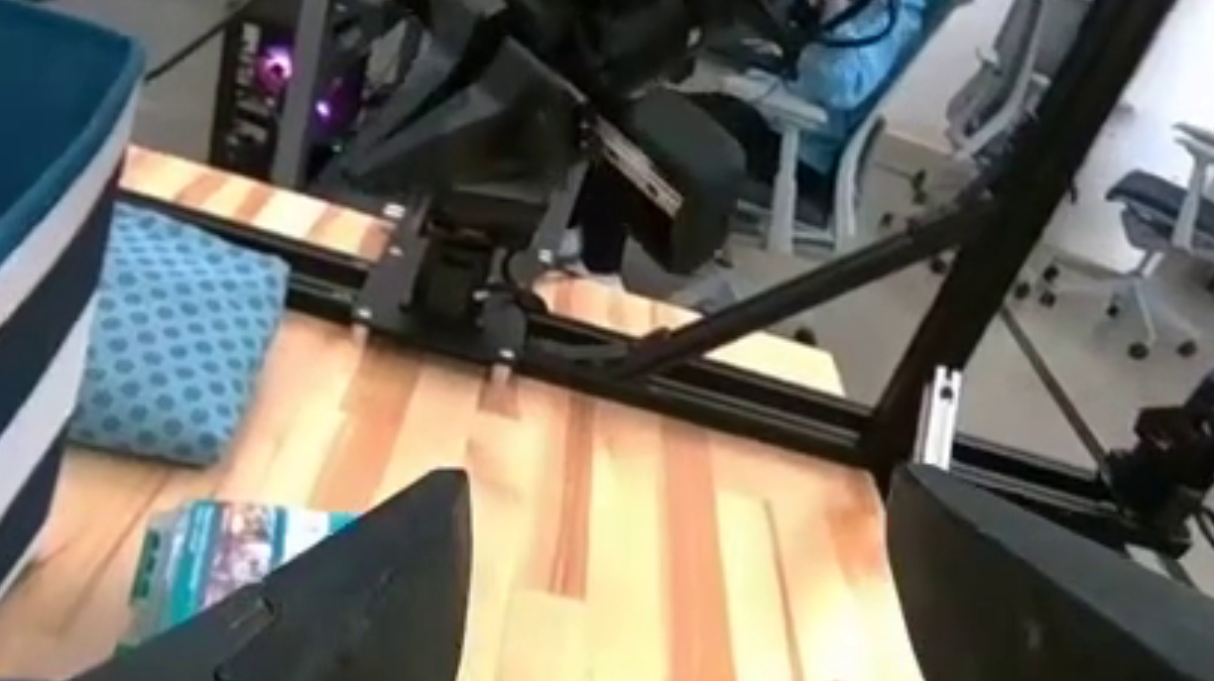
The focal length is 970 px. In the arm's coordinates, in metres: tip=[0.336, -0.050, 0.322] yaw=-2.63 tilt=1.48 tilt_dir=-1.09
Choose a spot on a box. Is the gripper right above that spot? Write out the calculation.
Box: pixel (224, 557)
Where the gripper would land: below the picture
Error right in the picture ≈ -0.106 m
Error up in the picture ≈ 0.263 m
Picture right, in the arm's axes = (cos(yaw), sin(yaw)) = (cos(-2.63), sin(-2.63)) = (-0.872, -0.490)
Picture up, in the arm's axes = (-sin(yaw), cos(yaw)) = (0.490, -0.872)
Move = error right × picture right + error up × picture up = -0.106 × (-0.872, -0.490) + 0.263 × (0.490, -0.872) = (0.221, -0.177) m
New position = tip + move = (0.336, -0.050) + (0.221, -0.177) = (0.557, -0.227) m
Length of the move = √(0.221² + (-0.177)²) = 0.283 m
Lined up (within 0.02 m)? 0.283 ≥ 0.02, so no
